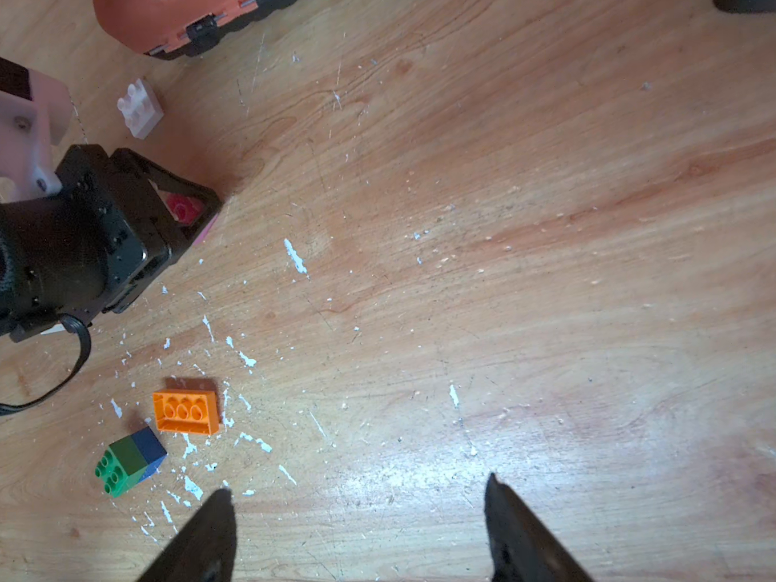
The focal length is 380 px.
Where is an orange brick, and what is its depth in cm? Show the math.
Location: (184, 409)
Opposite edges: (185, 432), (187, 390)
Size in pixels = sqrt((187 - 185)**2 + (432 - 390)**2) = 42 px
True size ~ 3.6 cm
Depth = focal length * true size / size in pixels = 380 * 3.6 / 42 = 32.6 cm
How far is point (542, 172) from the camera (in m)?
0.21
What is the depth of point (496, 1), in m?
0.21
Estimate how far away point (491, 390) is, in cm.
23.0
